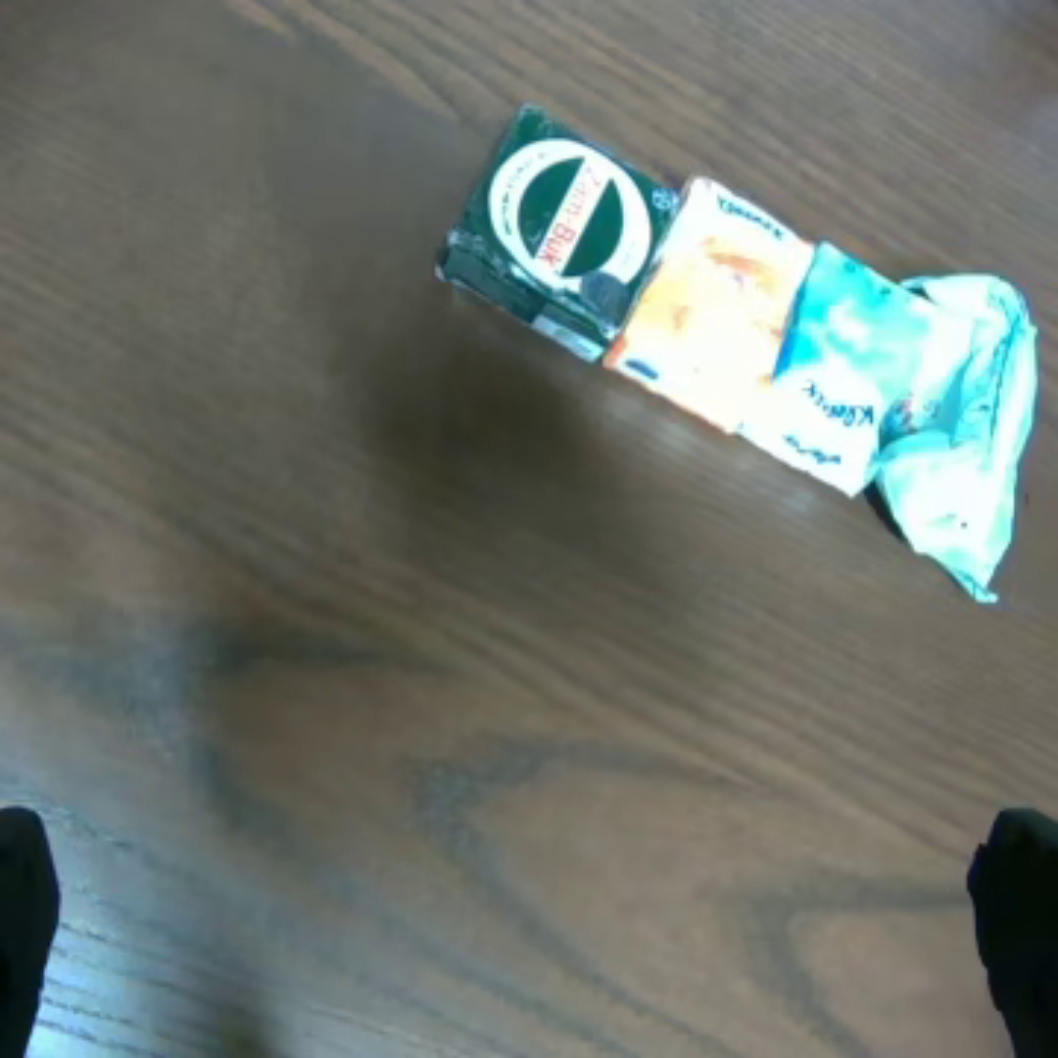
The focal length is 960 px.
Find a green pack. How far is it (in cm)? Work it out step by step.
Pixel: (548, 251)
Endpoints: (478, 186), (644, 279)
Size in pixels = sqrt((644 - 478)^2 + (279 - 186)^2) = 190 px
True size: about 6.1 cm
Distance = focal length * true size / size in pixels = 960 * 6.1 / 190 = 30.8 cm
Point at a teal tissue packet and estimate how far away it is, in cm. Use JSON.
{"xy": [894, 407], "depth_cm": 32.1}
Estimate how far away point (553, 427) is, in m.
0.315
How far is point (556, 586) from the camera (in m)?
0.301
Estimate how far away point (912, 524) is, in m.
0.332
